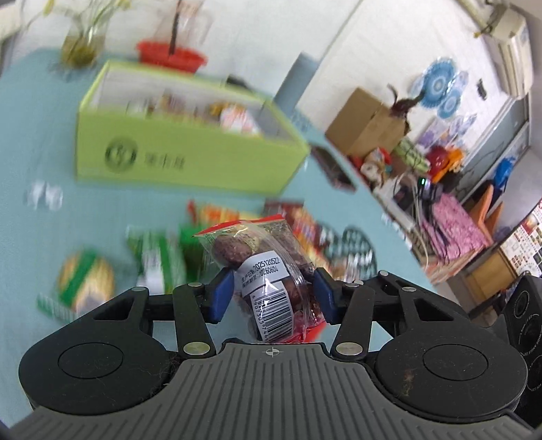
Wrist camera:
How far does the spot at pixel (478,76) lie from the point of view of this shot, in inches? That's 39.5 in.
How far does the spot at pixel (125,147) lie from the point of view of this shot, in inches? That's 8.9 in.
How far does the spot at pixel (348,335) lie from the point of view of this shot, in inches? That's 2.6 in.
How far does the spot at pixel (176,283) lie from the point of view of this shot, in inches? That's 7.7 in.
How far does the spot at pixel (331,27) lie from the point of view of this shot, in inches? That's 25.6 in.
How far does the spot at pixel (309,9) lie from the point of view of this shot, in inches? That's 23.0 in.
